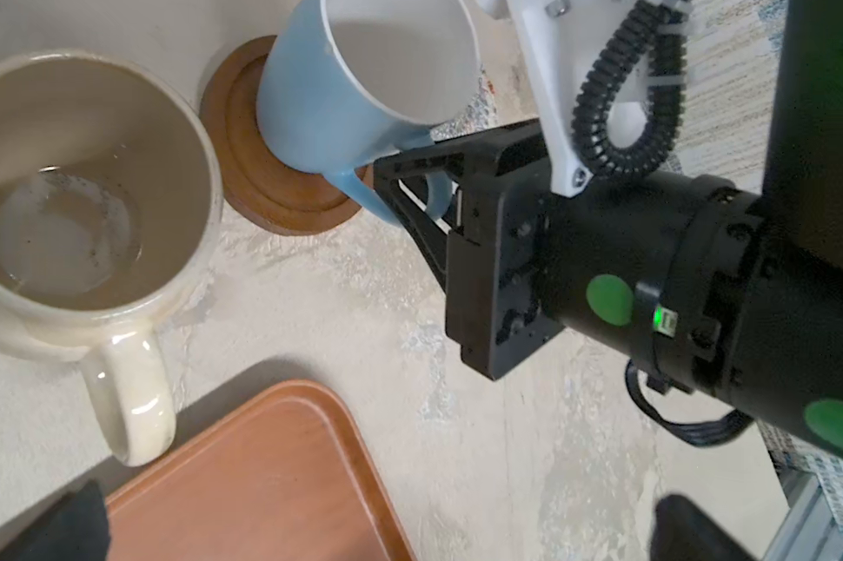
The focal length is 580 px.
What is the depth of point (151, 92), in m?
0.21
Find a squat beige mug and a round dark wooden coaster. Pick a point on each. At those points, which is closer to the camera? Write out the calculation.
Squat beige mug: pixel (63, 206), depth ≈ 26.2 cm
Round dark wooden coaster: pixel (242, 162), depth ≈ 30.8 cm
Comparison: 26.2 < 30.8
Answer: squat beige mug
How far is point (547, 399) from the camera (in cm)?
39.5
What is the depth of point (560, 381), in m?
0.41
